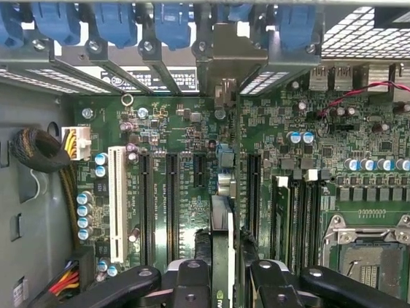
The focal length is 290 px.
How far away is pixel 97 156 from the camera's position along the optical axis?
0.21m

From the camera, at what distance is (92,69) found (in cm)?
13.6

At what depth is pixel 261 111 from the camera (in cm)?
21.7

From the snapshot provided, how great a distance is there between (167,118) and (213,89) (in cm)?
4.6

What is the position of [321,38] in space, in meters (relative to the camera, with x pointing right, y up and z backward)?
(0.044, 0.044, -0.108)

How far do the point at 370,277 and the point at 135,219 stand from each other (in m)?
0.19

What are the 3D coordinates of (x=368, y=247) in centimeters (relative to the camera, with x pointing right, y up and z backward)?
(13.0, -7.4, -22.5)

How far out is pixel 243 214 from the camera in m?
0.22

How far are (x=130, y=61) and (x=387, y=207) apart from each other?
21.9 cm

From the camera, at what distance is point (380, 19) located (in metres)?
0.09

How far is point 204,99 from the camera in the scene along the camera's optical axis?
0.709ft

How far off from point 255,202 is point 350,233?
0.261 feet

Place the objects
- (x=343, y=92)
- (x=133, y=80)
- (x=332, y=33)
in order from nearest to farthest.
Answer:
(x=332, y=33) → (x=133, y=80) → (x=343, y=92)

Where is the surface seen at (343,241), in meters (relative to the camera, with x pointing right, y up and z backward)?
(0.108, -0.069, -0.222)

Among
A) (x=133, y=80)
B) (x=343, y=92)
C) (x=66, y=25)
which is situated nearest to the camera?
(x=66, y=25)

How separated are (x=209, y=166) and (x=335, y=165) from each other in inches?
3.82

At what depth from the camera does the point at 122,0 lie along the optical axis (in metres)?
0.07

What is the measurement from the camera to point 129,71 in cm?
14.3

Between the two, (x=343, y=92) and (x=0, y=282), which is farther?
(x=343, y=92)

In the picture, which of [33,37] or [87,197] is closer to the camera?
[33,37]

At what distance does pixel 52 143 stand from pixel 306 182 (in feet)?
0.59

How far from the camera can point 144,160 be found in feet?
0.71

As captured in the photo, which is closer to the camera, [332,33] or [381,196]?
[332,33]
